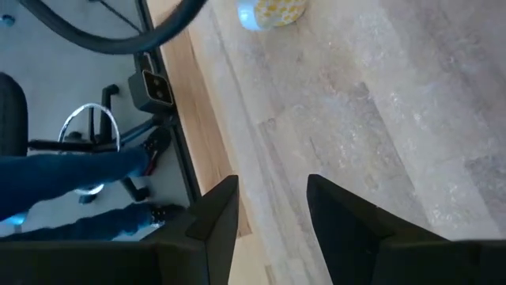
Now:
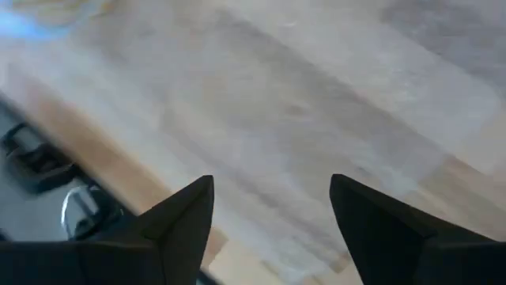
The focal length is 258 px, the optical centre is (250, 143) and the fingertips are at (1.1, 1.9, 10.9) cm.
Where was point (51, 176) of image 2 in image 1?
[156, 104]
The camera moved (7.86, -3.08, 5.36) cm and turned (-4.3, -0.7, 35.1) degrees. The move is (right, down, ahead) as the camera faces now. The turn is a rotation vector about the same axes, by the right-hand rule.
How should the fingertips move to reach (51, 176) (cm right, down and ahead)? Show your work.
Same point in image 1: (156, 104)
Lens distortion: small
Corrected for the turn = (156, 104) rotated by (4.3, 0.7, -35.1) degrees = (148, 146)
Shift in x = 148 - 51 = 97 px
Pixels from centre = 148 - 250 = -102 px
Depth = (focal length · move right - pixels from centre · move ahead) / shift = (258 · 7.86 - (-102) · 5.36) / 97 = (2027.88 - (-546.72)) / 97 = 2574.6 / 97 = 26.5 cm
Right of the camera ≈ -20.7 cm
Down from the camera ≈ 3.5 cm
From the fingertips = (right, down, depth) - fingertips = (-20.7, 3.5, 26.5) - (1.1, 1.9, 10.9) = (-21.8, 1.6, 15.6) cm
If I closed now, would that point be between the fingertips? no
